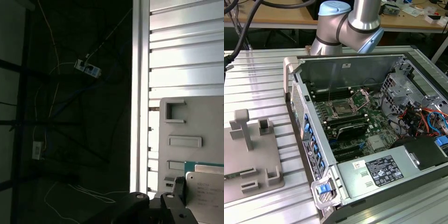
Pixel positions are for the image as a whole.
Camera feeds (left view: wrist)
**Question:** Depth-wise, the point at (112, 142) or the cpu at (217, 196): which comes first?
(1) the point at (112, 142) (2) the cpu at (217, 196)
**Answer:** (2)

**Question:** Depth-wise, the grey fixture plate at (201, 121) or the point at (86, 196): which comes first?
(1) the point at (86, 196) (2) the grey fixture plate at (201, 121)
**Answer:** (2)

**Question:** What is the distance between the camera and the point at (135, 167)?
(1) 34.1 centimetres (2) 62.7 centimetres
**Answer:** (1)

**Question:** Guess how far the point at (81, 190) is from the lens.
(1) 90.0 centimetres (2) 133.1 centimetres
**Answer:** (2)

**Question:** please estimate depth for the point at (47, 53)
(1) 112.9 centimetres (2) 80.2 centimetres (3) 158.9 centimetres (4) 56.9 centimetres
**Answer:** (3)

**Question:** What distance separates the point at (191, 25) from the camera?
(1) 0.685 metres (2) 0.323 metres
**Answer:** (2)

